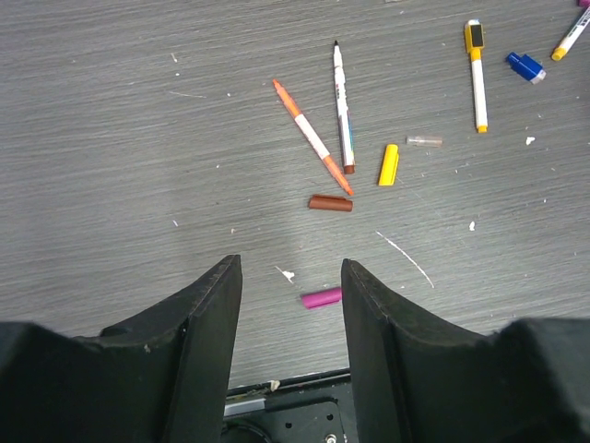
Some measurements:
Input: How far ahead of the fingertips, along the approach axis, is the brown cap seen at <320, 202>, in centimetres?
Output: 15.3 cm
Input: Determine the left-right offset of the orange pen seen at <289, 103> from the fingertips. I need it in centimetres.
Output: Left 0.4 cm
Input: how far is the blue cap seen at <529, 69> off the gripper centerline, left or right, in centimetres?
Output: Right 23.3 cm
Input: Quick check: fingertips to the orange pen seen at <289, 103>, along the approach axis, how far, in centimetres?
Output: 23.4 cm
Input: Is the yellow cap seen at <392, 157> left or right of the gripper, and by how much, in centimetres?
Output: Right 9.5 cm
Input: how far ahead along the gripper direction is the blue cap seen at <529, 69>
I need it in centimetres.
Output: 26.1 cm
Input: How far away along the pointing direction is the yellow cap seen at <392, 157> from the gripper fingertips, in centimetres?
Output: 19.0 cm
